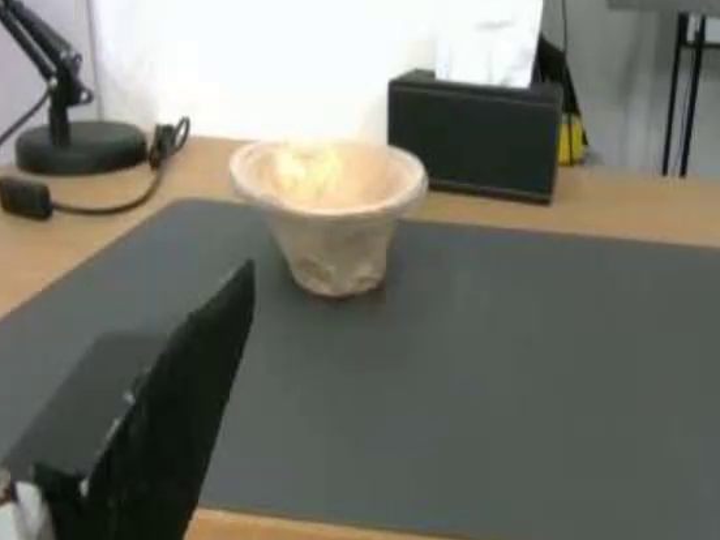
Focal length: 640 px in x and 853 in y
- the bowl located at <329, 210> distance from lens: 432 mm
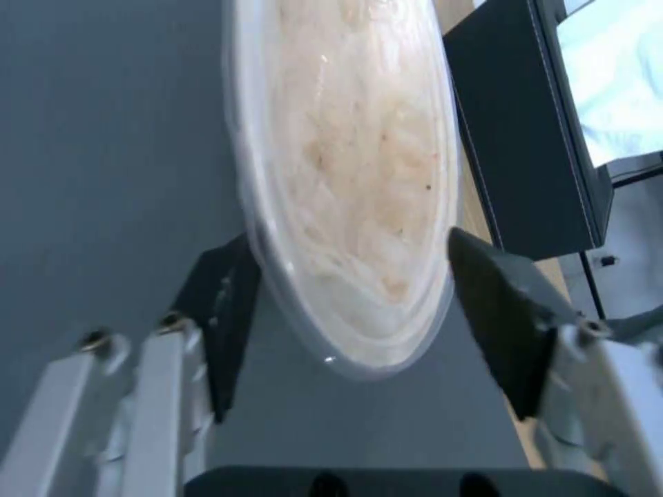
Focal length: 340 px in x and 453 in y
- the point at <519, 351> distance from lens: 91 mm
